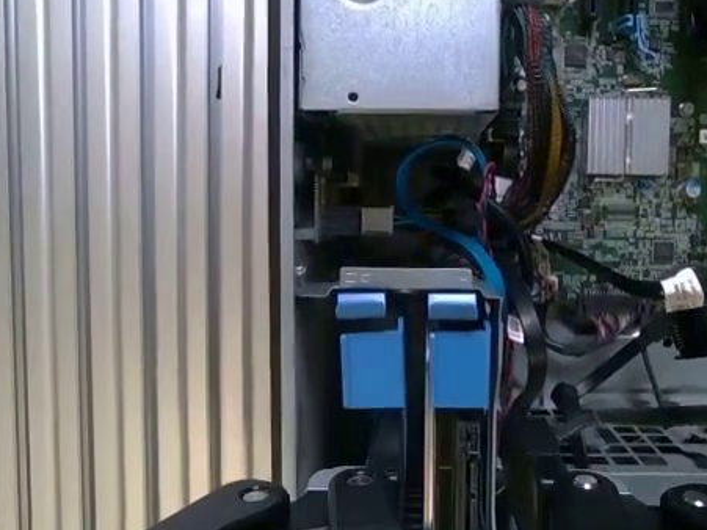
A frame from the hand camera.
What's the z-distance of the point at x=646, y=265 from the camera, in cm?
About 32.5 cm
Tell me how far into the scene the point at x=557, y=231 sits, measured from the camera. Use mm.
About 328 mm
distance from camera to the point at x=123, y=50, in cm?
About 36.5 cm
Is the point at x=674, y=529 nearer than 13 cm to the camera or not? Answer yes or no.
Yes
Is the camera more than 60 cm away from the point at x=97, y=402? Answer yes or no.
No
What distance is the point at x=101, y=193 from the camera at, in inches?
About 14.7 in
